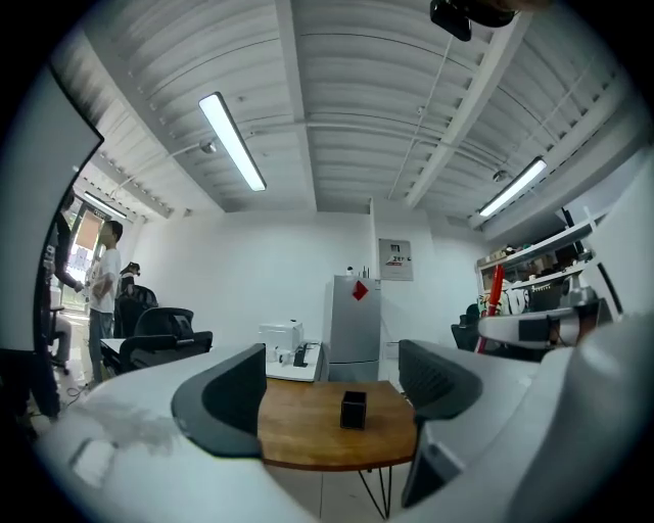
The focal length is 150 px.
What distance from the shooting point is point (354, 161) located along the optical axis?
165.3cm

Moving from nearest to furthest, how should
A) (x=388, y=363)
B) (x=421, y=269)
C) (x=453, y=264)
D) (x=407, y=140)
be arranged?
1. (x=407, y=140)
2. (x=388, y=363)
3. (x=421, y=269)
4. (x=453, y=264)

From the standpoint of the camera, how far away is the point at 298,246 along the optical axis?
2.178m

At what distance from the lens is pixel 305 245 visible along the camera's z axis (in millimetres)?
2180

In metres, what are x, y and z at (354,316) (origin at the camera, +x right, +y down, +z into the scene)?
(0.220, 0.481, 1.389)

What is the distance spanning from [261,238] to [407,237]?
84.33 inches

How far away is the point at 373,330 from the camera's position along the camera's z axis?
4.559ft

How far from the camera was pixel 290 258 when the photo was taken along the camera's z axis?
212.6 centimetres

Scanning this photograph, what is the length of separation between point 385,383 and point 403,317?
3.662ft

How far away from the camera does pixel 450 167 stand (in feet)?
4.790

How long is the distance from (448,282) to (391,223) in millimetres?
1282

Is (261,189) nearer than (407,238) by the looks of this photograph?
Yes

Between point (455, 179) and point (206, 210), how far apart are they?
4.181 metres

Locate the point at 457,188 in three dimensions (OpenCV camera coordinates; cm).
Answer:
(187.2, -113.1, 176.2)

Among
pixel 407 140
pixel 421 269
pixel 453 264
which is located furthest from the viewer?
pixel 453 264

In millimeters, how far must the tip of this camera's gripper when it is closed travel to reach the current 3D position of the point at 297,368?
1052

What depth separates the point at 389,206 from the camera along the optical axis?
7.066 feet

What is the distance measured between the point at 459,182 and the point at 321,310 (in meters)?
2.621

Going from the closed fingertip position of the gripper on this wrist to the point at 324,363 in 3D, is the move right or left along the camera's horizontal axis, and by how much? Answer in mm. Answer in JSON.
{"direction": "left", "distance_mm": 75}

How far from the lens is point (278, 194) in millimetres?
2246

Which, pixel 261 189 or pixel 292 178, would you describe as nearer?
pixel 261 189

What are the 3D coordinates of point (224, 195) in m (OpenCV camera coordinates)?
(-1.830, -1.196, 2.223)

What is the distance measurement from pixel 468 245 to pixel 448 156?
72.65 inches

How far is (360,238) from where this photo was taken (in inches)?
87.04

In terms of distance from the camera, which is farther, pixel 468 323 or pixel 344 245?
pixel 344 245

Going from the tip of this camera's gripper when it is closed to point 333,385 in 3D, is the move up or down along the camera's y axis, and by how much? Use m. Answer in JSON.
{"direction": "down", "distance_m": 0.635}

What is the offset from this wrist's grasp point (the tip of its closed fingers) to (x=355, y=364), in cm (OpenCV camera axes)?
(21.9, 86.7, 116.4)
